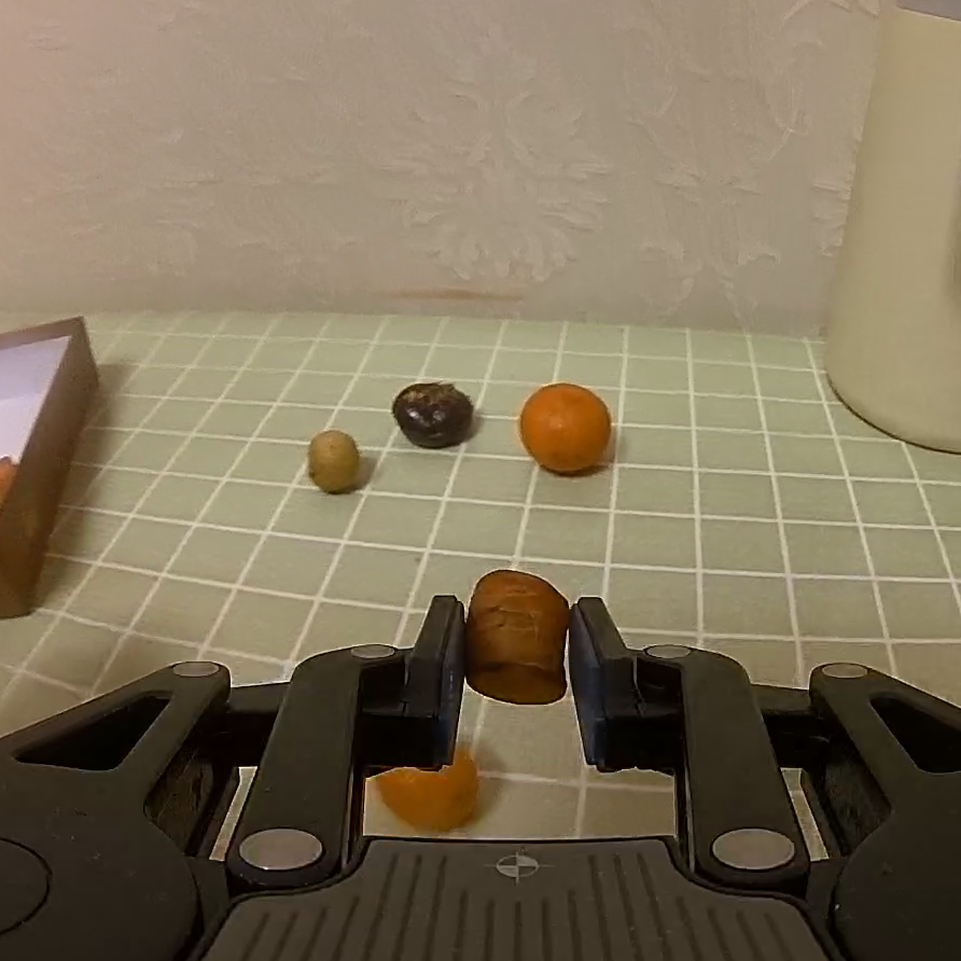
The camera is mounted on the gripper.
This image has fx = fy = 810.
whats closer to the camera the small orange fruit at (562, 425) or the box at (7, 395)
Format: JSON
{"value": "small orange fruit"}
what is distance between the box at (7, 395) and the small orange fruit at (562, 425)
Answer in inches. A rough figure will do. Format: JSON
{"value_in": 14}
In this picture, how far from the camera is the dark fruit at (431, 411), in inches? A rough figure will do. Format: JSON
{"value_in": 16}
